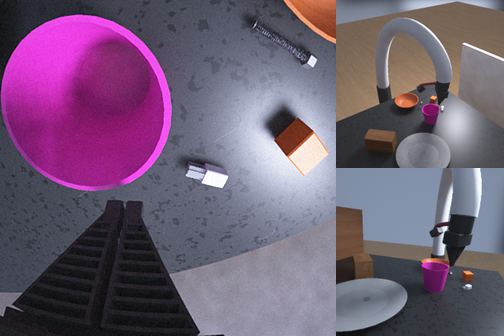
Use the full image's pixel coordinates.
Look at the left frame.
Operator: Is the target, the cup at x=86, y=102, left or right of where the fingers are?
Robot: Left.
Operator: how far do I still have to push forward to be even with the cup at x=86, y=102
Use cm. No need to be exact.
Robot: 8 centimetres.
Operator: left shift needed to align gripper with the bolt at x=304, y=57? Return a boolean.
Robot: False
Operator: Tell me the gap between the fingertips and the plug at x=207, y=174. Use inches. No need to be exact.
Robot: 4 inches.
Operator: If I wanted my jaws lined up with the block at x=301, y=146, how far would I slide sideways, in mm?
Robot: 123 millimetres right.
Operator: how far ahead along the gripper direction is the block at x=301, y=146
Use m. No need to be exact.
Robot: 0.06 metres.
